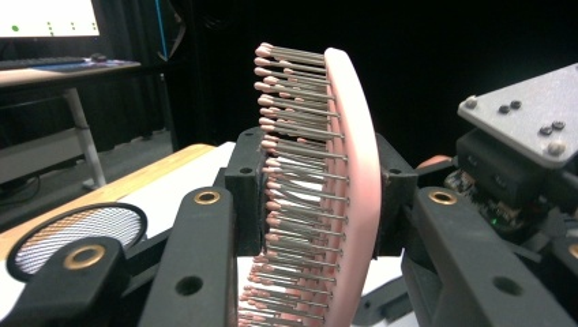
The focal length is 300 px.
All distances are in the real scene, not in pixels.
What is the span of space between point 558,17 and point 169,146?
2.259 meters

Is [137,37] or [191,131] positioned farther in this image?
[137,37]

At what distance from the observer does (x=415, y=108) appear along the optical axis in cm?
108.6

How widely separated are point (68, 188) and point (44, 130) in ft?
1.178

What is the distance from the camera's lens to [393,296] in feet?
0.521

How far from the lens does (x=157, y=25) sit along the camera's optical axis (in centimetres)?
204.0

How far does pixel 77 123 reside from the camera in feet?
5.015

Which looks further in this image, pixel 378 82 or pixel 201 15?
pixel 201 15

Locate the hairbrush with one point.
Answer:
(341, 184)

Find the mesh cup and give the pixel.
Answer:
[75, 236]

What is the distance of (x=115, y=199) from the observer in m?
0.482

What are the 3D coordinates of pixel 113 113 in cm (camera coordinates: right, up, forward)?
(-128.4, 36.7, 215.8)

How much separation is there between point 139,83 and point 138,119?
274mm

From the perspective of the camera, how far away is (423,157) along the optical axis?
1.135m

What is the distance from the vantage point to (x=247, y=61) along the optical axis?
1.384 m

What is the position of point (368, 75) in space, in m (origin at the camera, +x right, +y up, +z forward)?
(0.303, 0.335, 1.122)

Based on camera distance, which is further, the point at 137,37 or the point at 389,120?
the point at 137,37

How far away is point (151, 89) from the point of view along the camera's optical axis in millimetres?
2372

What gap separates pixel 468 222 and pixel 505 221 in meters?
0.126
